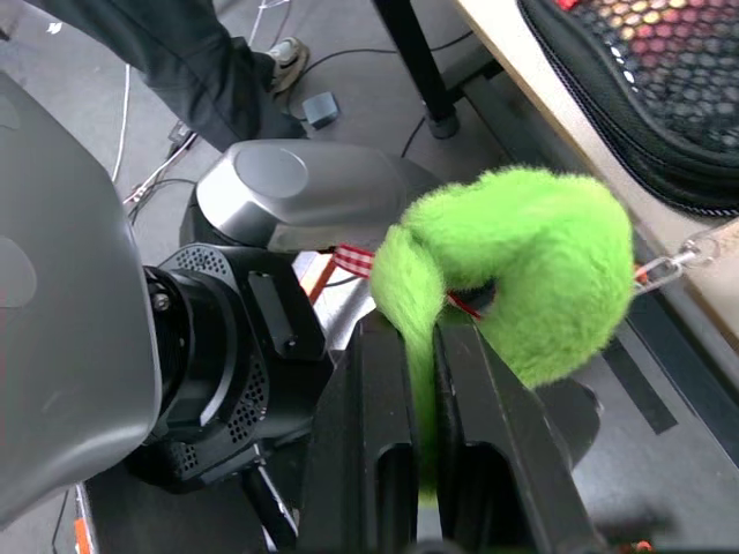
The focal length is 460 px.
Could you figure out which of the point at (104, 179) and the point at (517, 315) is farther away?
Answer: point at (104, 179)
Report the depth value at the point at (136, 384). I need it in cm.
Answer: 12.2
Can you estimate how far the point at (297, 341) is from the point at (517, 315) in cm?
Answer: 13.2
How far is the point at (105, 286) from where the picture was taken in cm?
Answer: 11.8
the point at (36, 152) further from lens than the point at (232, 278)
Answer: no
Tell me how far it is between the point at (232, 278) and the point at (105, 286). I need it in cm.
Answer: 8.3
